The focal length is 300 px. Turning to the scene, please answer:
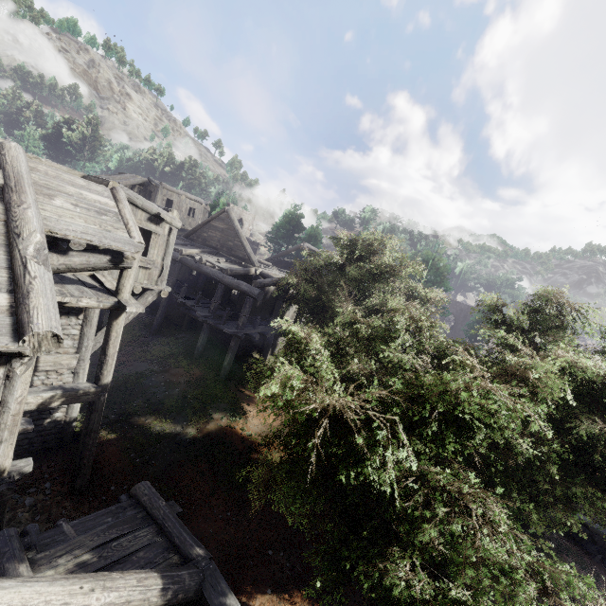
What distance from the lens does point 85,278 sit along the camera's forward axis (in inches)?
368

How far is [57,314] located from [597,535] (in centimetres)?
2018

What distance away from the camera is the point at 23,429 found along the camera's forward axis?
6.83 meters

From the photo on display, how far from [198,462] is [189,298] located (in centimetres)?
1037

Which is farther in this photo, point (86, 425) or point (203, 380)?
point (203, 380)

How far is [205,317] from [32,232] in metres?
11.1

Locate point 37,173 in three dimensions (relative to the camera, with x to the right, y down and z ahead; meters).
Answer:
(-6.73, -3.28, 7.68)

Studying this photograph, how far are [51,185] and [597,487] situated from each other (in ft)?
48.1

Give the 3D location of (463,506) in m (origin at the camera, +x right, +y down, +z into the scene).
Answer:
(2.34, 2.96, 4.42)

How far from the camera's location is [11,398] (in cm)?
530

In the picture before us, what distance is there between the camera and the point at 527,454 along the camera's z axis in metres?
5.44

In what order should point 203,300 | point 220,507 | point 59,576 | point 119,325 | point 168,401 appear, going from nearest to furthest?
1. point 59,576
2. point 119,325
3. point 220,507
4. point 168,401
5. point 203,300

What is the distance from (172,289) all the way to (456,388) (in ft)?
60.5

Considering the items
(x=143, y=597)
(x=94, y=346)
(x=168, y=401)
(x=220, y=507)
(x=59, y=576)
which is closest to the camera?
(x=59, y=576)

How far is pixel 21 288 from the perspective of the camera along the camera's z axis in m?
5.13

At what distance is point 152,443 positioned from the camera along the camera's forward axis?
1160 cm

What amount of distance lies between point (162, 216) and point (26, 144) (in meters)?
76.0

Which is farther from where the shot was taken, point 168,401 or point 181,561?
point 168,401

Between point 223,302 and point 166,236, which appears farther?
point 223,302

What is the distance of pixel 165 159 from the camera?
250 feet

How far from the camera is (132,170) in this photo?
7731cm

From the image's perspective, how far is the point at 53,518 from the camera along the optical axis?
8.59m

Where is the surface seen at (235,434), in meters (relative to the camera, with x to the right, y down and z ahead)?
(-2.90, 5.61, 12.96)
